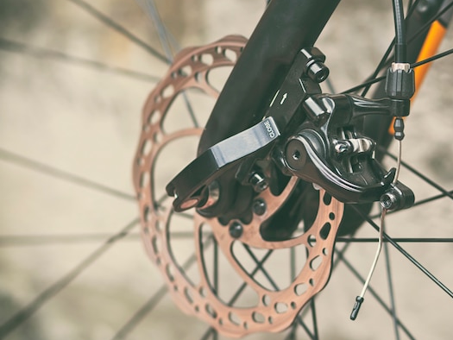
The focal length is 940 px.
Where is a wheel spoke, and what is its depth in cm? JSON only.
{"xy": [393, 312], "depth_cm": 57.3}
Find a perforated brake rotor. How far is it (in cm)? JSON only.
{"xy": [159, 217], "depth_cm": 50.6}
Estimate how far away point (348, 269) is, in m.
0.70
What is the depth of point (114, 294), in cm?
74.7
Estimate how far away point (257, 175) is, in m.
0.44
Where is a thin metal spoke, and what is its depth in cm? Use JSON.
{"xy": [292, 330], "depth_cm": 65.6}
